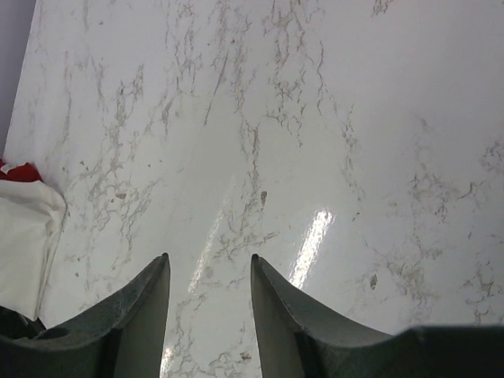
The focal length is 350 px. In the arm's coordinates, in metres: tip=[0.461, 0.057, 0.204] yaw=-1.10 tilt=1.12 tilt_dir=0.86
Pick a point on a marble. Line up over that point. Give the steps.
Marble: at (322, 137)
Spot straight below the gripper: (348, 261)
Offset right in the picture ≈ -0.017 m
Offset up in the picture ≈ 0.112 m
Picture right, in the arm's axes = (cos(yaw), sin(yaw)) = (cos(-1.10), sin(-1.10)) = (0.454, -0.891)
Picture up, in the arm's axes = (-sin(yaw), cos(yaw)) = (0.891, 0.454)
Move = offset right × picture right + offset up × picture up = -0.017 × (0.454, -0.891) + 0.112 × (0.891, 0.454) = (0.092, 0.066) m
Target = tip + move = (0.461, 0.057) + (0.092, 0.066) = (0.553, 0.123) m
Length of the move = √(0.092² + 0.066²) = 0.113 m
Lined up to begin with (within 0.02 m)? 0.113 ≥ 0.02, so no
